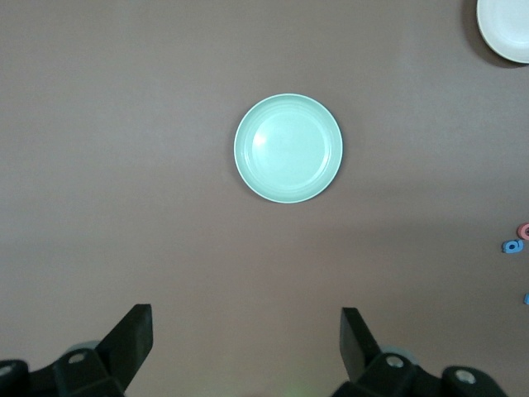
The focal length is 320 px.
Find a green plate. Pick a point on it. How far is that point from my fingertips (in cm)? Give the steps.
Where the fingertips would meet: at (246, 323), depth ≈ 16.4 cm
Green plate: at (287, 148), depth ≈ 60.9 cm
Ahead = object depth - fingertip depth = 60.9 - 16.4 = 44.5 cm
Right of the fingertips ≈ 4.9 cm
Down from the fingertips ≈ -16.4 cm
Straight-line distance = sqrt(ahead^2 + right^2 + down^2) = sqrt(44.5^2 + 4.9^2 + (-16.4)^2) = 47.7 cm
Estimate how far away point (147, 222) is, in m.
0.648
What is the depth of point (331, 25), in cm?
57.8
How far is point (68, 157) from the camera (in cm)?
63.4
